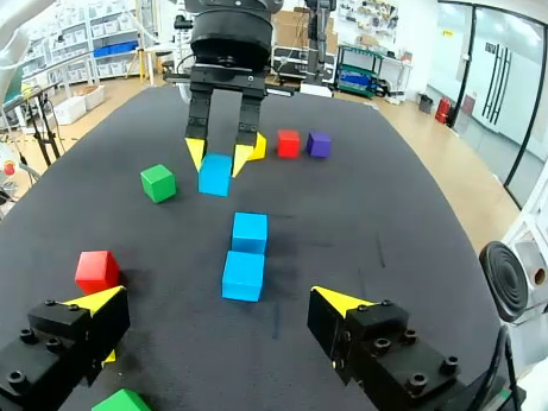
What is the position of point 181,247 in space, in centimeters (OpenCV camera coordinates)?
(-8.9, 4.2, 23.0)

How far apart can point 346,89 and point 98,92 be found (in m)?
3.710

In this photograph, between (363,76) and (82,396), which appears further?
(363,76)

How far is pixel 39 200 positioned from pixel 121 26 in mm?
4676

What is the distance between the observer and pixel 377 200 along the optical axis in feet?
1.081

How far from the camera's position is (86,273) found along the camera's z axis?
154 mm

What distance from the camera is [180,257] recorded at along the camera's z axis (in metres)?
0.221

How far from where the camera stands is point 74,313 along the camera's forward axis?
52 millimetres

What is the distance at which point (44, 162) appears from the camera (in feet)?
4.821

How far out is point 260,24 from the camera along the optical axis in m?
0.160

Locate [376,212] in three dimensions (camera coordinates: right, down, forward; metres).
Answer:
(0.134, 0.009, 0.310)

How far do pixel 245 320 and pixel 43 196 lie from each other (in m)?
0.324

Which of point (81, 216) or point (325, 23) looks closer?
point (81, 216)

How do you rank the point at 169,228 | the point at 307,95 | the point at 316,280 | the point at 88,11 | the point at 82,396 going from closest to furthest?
the point at 82,396, the point at 316,280, the point at 169,228, the point at 307,95, the point at 88,11

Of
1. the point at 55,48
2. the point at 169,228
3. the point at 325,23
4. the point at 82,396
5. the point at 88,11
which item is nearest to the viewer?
the point at 82,396

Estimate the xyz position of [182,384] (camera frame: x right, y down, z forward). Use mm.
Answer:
(-58, 129, 137)

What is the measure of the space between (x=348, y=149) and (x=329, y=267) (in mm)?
261

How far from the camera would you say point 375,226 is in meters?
0.290

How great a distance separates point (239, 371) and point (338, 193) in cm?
24.6

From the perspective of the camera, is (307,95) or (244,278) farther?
(307,95)

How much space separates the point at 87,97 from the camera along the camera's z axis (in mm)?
2289

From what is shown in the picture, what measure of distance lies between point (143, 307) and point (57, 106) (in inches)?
130.53

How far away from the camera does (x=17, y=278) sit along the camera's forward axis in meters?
0.150
